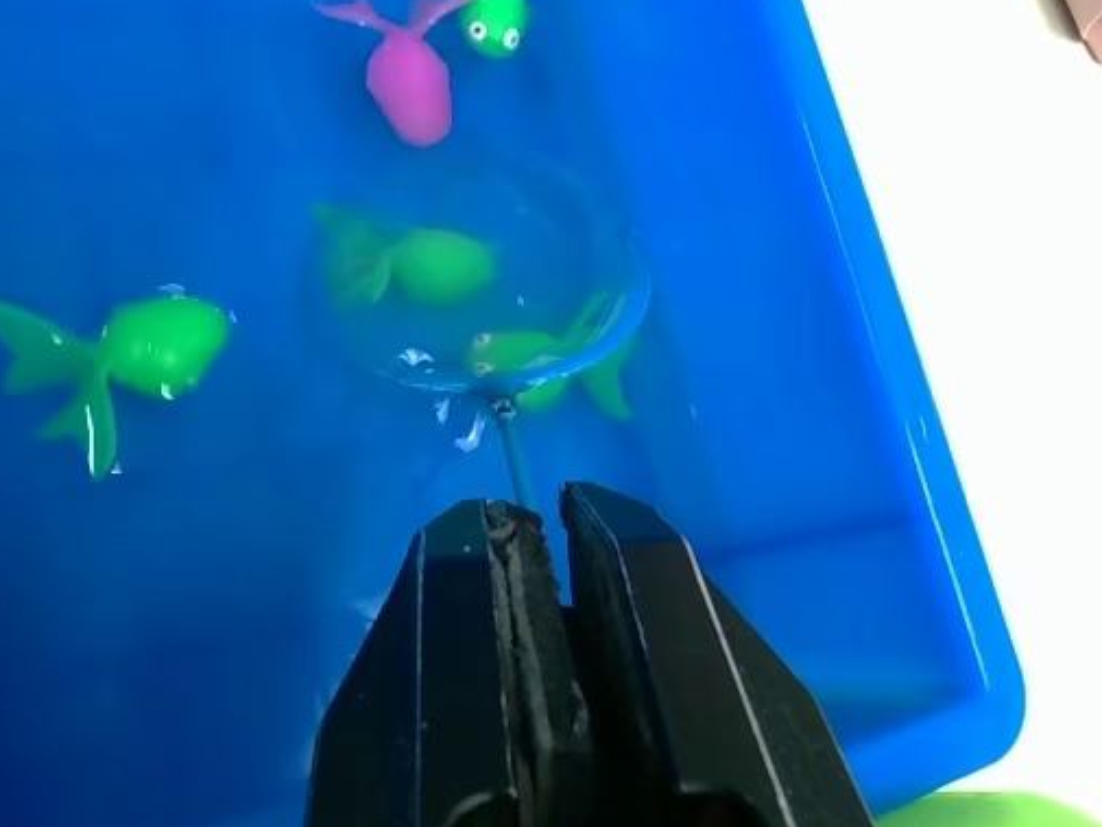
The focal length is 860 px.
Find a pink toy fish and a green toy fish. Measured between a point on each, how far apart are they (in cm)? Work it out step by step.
Pink toy fish: pixel (406, 77), depth: about 19.0 cm
Green toy fish: pixel (494, 16), depth: about 20.1 cm
Offset in the image plane: about 2.8 cm
Depth offset = 20.1 - 19.0 = 1.1 cm
Straight-line distance = sqrt(offset in the image plane^2 + depth offset^2) = sqrt(2.8^2 + 1.1^2) = 3.0 cm
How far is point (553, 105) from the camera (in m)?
0.207
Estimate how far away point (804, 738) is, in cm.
6.1
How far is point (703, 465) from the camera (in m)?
0.192
